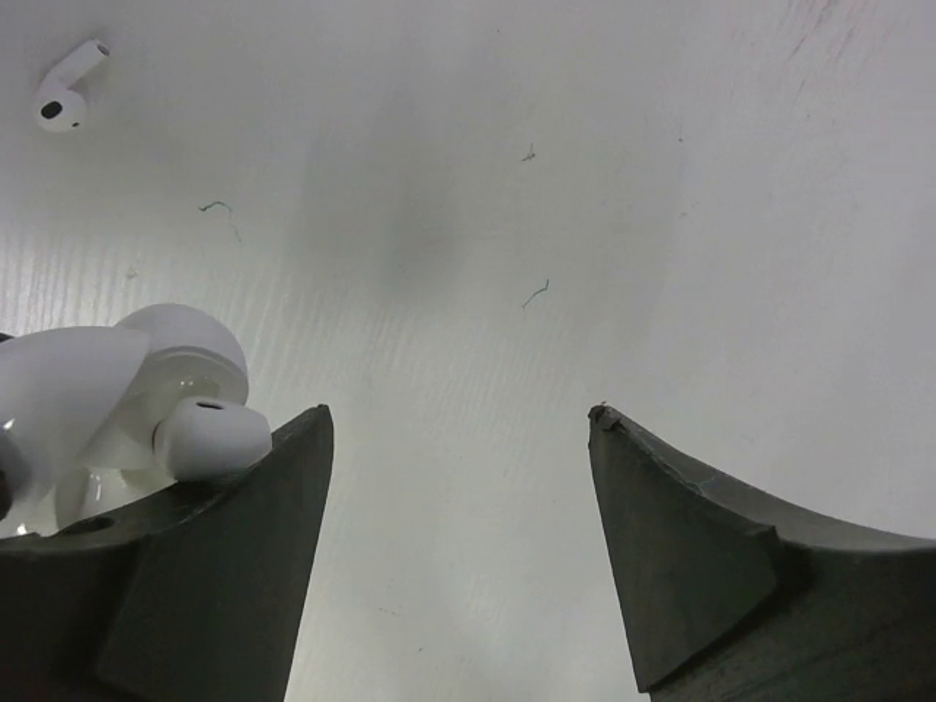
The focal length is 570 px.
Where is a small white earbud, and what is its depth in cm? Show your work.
Position in the image: (209, 438)
Opposite edges: (154, 439), (271, 439)
Size in pixels = 271 - 154 = 117 px
Real size ≈ 1.9 cm
Distance = focal length * real size / size in pixels = 570 * 1.9 / 117 = 9.3 cm
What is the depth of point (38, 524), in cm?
9.2
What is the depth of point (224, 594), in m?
0.082
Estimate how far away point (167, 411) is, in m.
0.097
